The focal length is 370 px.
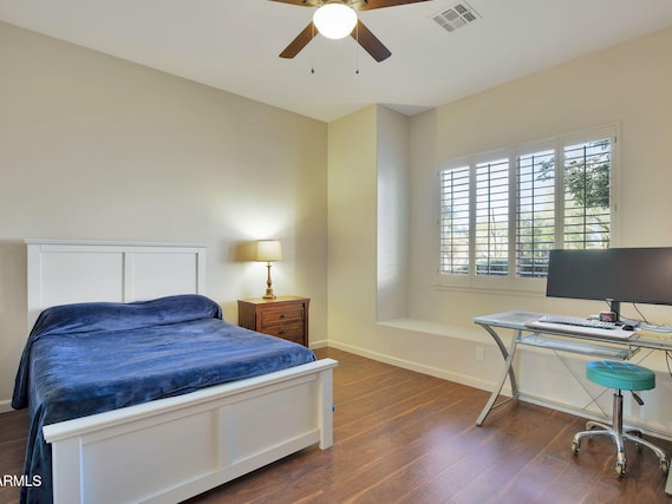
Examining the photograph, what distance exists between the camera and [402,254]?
4.72 meters

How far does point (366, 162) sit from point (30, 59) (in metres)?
3.27

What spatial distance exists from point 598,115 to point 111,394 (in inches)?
162

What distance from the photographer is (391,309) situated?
15.1ft

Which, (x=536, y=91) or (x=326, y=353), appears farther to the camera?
(x=326, y=353)

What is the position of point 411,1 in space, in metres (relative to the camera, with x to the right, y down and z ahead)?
(0.39, -1.29, 1.93)

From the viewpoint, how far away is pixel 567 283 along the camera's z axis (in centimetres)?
270

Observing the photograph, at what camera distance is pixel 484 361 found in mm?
3434

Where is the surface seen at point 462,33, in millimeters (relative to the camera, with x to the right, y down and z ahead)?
(1013, -1752, 2996)

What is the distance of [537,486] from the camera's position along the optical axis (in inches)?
78.3

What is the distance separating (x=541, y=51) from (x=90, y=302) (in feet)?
14.3

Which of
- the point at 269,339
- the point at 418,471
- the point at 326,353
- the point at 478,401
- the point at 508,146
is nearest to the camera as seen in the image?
the point at 418,471

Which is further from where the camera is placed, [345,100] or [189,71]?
[345,100]

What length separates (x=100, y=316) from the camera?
284 centimetres

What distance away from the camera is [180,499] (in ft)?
5.83

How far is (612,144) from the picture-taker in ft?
10.5

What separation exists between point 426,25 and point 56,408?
3.34 metres

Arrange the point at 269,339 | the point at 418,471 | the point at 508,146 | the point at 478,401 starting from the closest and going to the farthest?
1. the point at 418,471
2. the point at 269,339
3. the point at 478,401
4. the point at 508,146

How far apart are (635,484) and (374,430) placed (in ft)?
4.83

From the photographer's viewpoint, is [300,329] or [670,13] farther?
[300,329]

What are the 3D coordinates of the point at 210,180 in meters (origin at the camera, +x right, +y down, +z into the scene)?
(-1.35, -0.78, 4.01)

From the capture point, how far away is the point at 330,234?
5.06m

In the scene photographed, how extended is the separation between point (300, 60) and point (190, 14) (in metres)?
1.01
